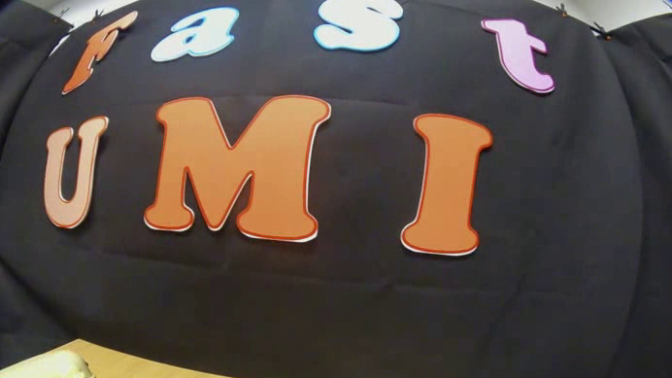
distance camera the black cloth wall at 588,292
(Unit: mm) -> 520
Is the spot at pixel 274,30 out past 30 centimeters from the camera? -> yes
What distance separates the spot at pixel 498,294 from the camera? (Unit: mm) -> 535
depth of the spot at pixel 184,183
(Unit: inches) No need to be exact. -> 22
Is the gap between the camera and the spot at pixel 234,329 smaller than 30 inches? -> yes
